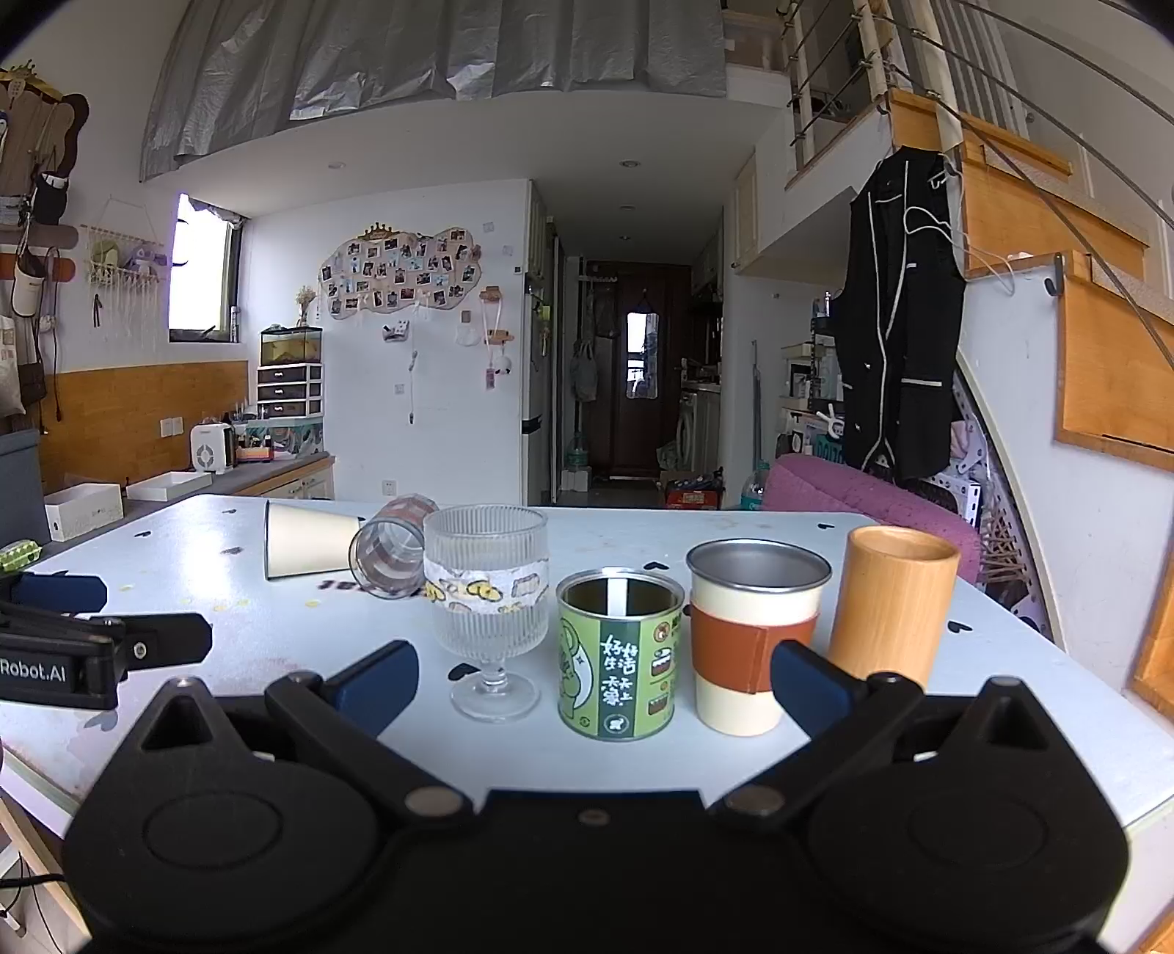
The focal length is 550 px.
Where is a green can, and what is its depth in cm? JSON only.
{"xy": [637, 627], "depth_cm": 27.6}
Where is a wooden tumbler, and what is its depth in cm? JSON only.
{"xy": [899, 571], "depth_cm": 25.1}
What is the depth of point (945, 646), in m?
0.381
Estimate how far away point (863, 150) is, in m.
0.944
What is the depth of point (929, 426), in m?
0.814
